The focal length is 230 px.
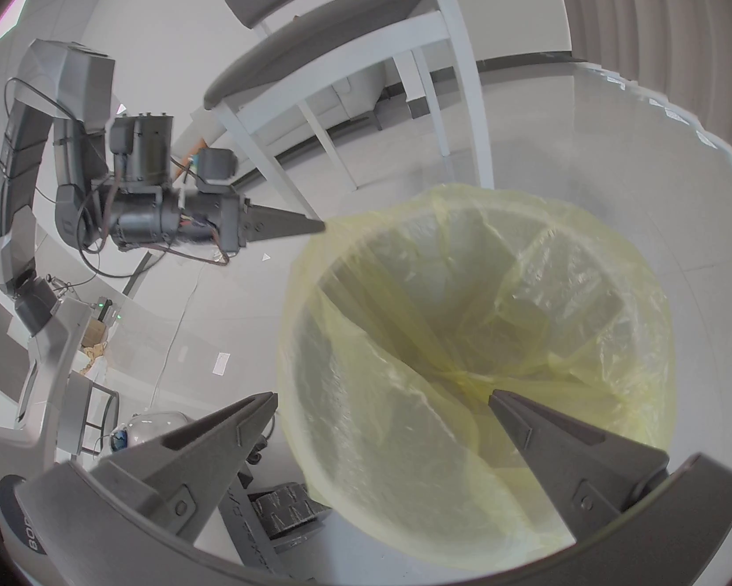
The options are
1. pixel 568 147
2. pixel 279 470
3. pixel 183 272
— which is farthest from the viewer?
pixel 183 272

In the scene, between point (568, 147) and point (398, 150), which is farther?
point (398, 150)

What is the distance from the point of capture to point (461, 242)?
184 mm

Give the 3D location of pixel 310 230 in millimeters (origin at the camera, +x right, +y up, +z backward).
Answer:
(-50, 56, -199)

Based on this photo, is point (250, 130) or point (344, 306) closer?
point (344, 306)

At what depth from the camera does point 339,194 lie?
79.7cm

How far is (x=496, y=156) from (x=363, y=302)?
639 mm

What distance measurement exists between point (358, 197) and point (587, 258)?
2.315 feet

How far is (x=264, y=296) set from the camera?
0.660 m

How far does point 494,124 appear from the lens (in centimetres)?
62.9

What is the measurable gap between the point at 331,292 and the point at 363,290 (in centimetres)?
3.3

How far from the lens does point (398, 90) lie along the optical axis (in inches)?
52.13

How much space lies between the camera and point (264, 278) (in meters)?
0.718

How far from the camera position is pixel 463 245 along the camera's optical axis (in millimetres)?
184

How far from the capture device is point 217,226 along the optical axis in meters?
0.176

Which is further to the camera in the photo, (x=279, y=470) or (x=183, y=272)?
(x=183, y=272)

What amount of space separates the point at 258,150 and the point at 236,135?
0.043 metres

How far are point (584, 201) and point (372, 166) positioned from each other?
714 mm

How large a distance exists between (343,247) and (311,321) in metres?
0.067

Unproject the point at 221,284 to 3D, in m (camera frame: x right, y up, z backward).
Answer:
(-0.590, 0.030, -0.851)

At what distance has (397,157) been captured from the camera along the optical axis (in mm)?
764

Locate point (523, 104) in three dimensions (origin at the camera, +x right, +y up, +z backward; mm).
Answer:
(642, 773, -634)

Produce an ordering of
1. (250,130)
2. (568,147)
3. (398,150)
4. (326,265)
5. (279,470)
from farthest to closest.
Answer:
(398,150), (568,147), (279,470), (250,130), (326,265)
